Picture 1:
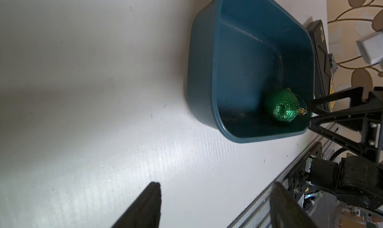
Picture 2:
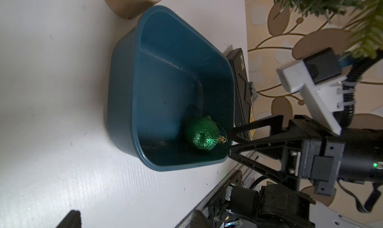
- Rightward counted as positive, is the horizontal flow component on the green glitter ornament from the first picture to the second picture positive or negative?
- Negative.
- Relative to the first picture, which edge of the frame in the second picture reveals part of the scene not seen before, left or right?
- Right.
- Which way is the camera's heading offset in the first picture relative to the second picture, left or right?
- Left.
